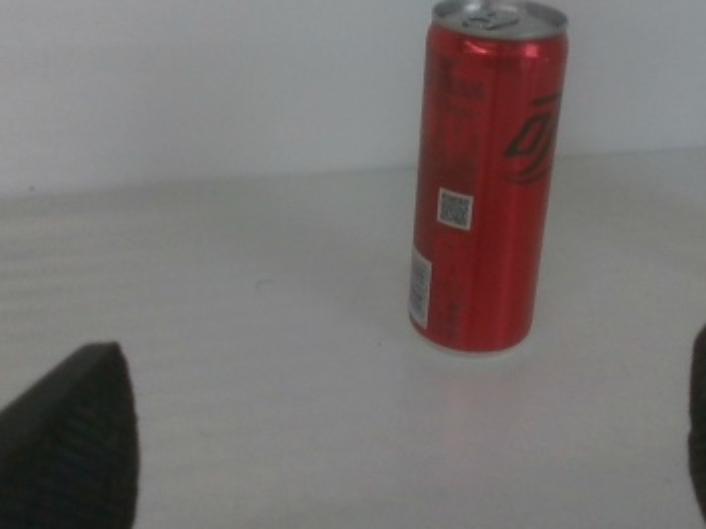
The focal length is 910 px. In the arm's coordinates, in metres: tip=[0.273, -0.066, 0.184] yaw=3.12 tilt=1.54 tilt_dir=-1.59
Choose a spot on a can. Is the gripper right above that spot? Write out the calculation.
Can: at (487, 176)
Going straight down, the gripper lands: below the picture
Gap right in the picture ≈ 0.040 m
Gap up in the picture ≈ 0.228 m
Picture right, in the arm's axes = (cos(yaw), sin(yaw)) = (cos(3.12), sin(3.12)) = (-1.000, 0.022)
Picture up, in the arm's axes = (-sin(yaw), cos(yaw)) = (-0.022, -1.000)
Move = gap right × picture right + gap up × picture up = 0.040 × (-1.000, 0.022) + 0.228 × (-0.022, -1.000) = (-0.045, -0.227) m
Target = tip + move = (0.273, -0.066) + (-0.045, -0.227) = (0.228, -0.293) m
Length of the move = √((-0.045)² + (-0.227)²) = 0.231 m
Lined up (within 0.02 m)? 0.231 ≥ 0.02, so no
